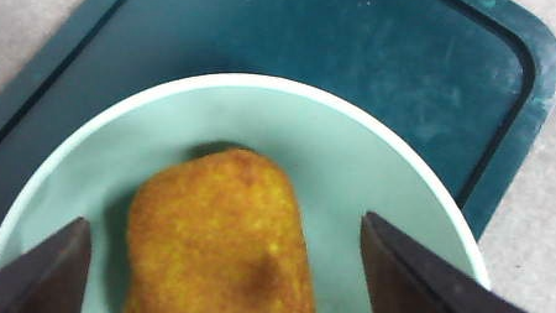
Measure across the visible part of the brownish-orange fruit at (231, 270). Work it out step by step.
True size ≈ 4.8 cm
Opposite edges: (131, 270), (308, 270)
Size in the image = 308 − 131 = 177 px
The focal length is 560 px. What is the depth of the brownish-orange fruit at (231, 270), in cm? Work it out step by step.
Depth = focal length × true size ÷ size in the image = 560 × 4.8 ÷ 177 = 15.2 cm
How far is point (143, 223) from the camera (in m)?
0.155
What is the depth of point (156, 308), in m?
0.145
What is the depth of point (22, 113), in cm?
20.5
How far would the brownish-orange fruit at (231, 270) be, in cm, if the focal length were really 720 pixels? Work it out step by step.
Depth = focal length × true size ÷ size in the image = 720 × 4.8 ÷ 177 = 19.5 cm
